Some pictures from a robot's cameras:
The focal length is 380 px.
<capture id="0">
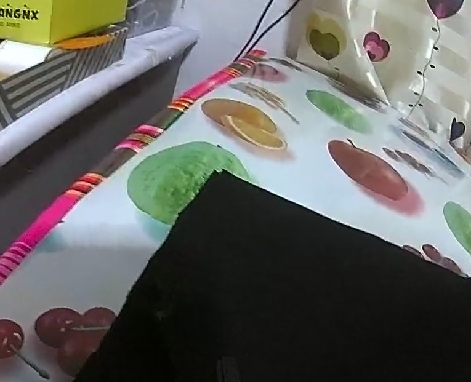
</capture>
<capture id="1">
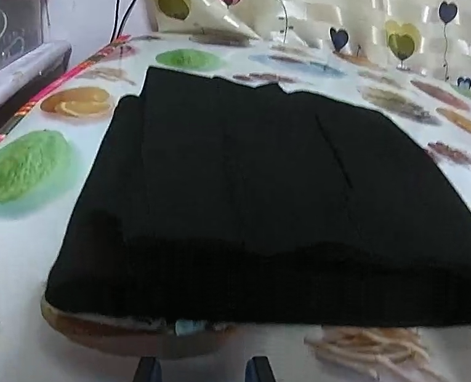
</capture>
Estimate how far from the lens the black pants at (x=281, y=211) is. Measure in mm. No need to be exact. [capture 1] About 165 millimetres
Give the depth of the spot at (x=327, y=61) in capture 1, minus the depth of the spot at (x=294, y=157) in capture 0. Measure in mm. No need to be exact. 238 millimetres
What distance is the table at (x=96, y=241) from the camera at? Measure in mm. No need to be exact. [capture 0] About 163 millimetres
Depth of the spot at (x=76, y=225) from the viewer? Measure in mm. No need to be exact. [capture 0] About 168 millimetres
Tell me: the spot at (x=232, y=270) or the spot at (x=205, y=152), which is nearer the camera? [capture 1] The spot at (x=232, y=270)
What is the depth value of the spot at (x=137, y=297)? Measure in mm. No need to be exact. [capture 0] About 144 millimetres
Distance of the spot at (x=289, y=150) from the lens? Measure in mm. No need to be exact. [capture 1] About 213 millimetres
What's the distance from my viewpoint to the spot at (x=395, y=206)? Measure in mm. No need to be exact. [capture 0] About 288 millimetres
